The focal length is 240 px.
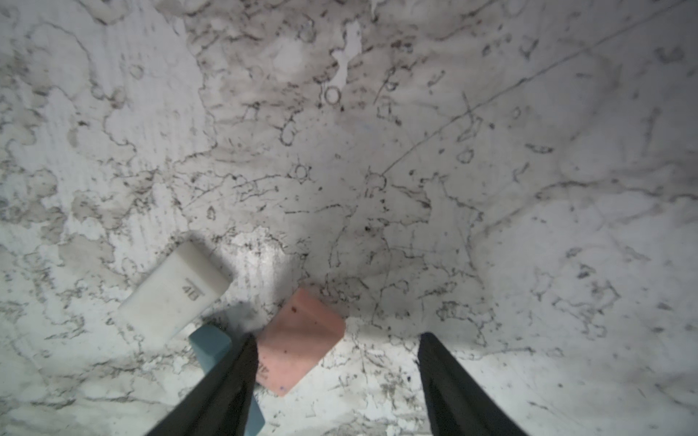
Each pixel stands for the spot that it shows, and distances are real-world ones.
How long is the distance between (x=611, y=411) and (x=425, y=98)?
0.150 meters

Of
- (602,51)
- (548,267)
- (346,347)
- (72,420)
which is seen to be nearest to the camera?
(602,51)

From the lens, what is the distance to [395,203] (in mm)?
92

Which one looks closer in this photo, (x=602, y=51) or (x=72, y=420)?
(x=602, y=51)

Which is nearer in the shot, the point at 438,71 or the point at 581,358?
the point at 438,71

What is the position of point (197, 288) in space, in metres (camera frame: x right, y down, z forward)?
(-0.058, 0.029, 0.099)

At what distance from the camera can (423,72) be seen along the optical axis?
7.9 centimetres

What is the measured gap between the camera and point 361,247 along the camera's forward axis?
98mm

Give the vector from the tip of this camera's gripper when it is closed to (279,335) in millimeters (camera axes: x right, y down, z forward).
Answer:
(-26, -3, 6)

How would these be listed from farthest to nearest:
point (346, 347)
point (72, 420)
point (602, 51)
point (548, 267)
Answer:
point (72, 420) > point (346, 347) > point (548, 267) > point (602, 51)

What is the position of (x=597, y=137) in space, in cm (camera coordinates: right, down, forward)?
(8.3, -2.2, 7.9)

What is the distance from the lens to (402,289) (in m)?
0.102

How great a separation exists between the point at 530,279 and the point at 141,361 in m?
0.187

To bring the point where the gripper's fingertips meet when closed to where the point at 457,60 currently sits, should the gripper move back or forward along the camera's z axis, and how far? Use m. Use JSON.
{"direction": "back", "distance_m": 0.018}

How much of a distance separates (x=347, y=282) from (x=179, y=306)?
0.070m

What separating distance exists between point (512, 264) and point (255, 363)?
10.6 centimetres

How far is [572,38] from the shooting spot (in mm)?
72

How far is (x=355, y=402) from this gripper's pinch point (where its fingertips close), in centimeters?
4.7

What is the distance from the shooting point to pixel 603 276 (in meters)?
0.091

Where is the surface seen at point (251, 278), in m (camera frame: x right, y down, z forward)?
(-0.039, 0.027, 0.107)

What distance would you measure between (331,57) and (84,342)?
0.178 metres

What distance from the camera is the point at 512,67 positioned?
0.076 m

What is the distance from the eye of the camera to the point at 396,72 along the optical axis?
0.261 feet

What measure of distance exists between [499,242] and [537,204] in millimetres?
17

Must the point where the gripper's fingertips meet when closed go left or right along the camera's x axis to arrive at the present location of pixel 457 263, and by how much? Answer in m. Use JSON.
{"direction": "right", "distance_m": 0.045}

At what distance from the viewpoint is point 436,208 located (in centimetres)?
9.1

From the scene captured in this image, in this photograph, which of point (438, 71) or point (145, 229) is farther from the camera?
point (145, 229)
